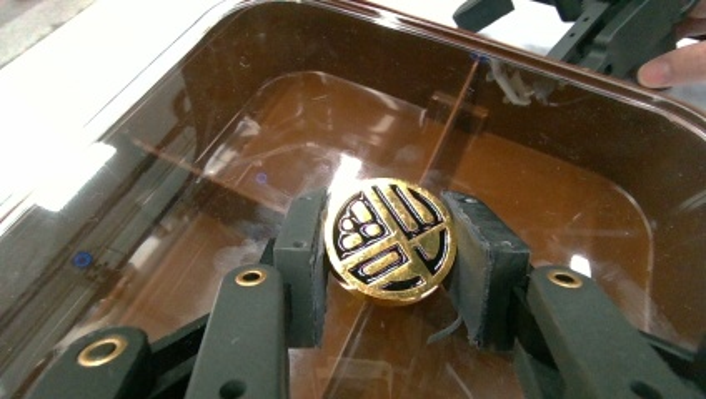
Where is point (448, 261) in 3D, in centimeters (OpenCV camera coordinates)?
(2.4, 1.5, 9.0)

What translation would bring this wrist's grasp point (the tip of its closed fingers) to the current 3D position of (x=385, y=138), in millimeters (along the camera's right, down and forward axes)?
(10, -45, 107)

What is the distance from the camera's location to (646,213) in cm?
19.5

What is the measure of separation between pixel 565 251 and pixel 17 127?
33.1 centimetres

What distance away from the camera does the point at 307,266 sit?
0.247ft

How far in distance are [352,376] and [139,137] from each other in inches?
5.72

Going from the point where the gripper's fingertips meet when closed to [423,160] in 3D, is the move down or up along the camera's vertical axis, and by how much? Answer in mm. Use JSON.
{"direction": "up", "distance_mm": 31}

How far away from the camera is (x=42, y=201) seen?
0.442ft

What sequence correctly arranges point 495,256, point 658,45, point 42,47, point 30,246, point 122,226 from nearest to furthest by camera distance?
point 495,256 < point 30,246 < point 122,226 < point 658,45 < point 42,47

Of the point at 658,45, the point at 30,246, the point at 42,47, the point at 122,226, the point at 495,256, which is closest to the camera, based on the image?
the point at 495,256

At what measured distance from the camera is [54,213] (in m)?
0.141

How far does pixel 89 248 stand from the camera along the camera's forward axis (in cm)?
16.1

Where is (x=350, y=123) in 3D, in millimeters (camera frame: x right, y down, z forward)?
(-2, -47, 226)

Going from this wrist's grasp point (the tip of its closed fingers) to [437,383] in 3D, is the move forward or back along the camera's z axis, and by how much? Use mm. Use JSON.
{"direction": "forward", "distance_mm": 45}

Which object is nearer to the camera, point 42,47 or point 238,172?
point 238,172

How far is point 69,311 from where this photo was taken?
6.37 inches

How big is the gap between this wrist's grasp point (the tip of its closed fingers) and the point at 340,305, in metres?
0.075

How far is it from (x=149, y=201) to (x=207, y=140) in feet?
0.161

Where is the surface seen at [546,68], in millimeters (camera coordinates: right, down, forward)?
(95, -64, 177)

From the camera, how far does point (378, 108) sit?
231 millimetres

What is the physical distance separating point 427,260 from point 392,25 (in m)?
0.151

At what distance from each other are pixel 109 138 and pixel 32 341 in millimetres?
93

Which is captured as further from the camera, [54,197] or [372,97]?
[372,97]

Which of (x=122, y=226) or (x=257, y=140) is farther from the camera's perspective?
(x=257, y=140)

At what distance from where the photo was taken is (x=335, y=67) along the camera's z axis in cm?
23.7

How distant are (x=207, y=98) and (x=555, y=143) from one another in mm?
198

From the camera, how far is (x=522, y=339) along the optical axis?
0.241 ft
